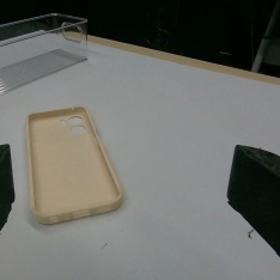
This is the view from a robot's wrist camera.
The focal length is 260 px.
distance from the beige phone case seen at (70, 163) to the spot at pixel (190, 138) is roughly 14cm
The beige phone case seen at (70, 163) has a depth from the camera of 26cm.
The actual distance between the spot at pixel (145, 115) and the spot at pixel (194, 94) is close to 10cm.
Measured from the camera, the spot at pixel (92, 268) is 18cm away.
The camera sees the spot at pixel (190, 138) at a depth of 31cm.
The distance separating the spot at pixel (19, 30) and the spot at pixel (65, 164) is roughly 31cm.
The nearer to the camera, of the spot at pixel (145, 115) and the spot at pixel (19, 30), is the spot at pixel (145, 115).
In this image, the depth of the spot at pixel (194, 94) is roughly 41cm.
